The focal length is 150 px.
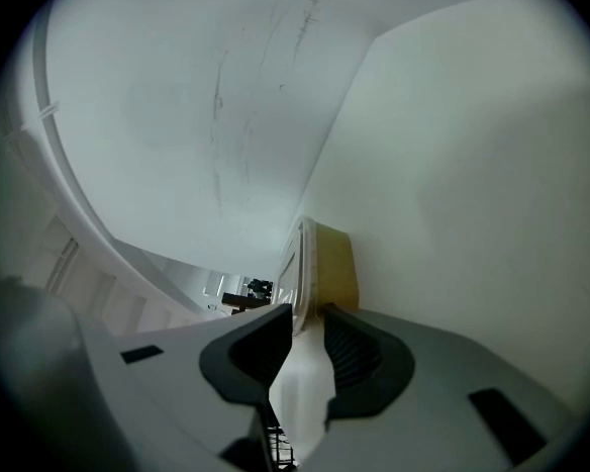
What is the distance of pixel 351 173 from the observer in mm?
181

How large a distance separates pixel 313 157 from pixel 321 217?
0.211m

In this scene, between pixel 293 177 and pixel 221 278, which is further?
pixel 221 278

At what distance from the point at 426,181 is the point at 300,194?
0.423 metres

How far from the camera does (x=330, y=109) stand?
276 mm

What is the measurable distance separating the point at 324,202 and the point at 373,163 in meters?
0.131

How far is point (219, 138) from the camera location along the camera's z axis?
0.345 m

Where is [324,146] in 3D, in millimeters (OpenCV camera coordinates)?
(71, -221, 335)

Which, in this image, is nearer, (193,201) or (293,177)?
(293,177)

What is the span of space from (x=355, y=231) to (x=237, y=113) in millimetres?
379

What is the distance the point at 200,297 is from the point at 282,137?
4.906 m

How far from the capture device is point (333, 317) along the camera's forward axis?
0.093 m

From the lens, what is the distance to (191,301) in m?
2.718

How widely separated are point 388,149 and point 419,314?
0.442ft

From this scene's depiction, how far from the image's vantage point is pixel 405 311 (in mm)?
74

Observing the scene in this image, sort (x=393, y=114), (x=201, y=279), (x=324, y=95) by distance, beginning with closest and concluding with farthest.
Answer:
(x=393, y=114), (x=324, y=95), (x=201, y=279)

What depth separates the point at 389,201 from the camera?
107 mm

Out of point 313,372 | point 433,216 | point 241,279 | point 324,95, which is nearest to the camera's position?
point 433,216

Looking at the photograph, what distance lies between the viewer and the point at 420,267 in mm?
72

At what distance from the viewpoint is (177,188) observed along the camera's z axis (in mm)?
478

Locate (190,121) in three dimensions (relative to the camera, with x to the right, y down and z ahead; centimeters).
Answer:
(-28.1, -29.5, 30.2)

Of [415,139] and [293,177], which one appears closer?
[415,139]

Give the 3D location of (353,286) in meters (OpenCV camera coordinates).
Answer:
(0.047, 0.042, 0.117)
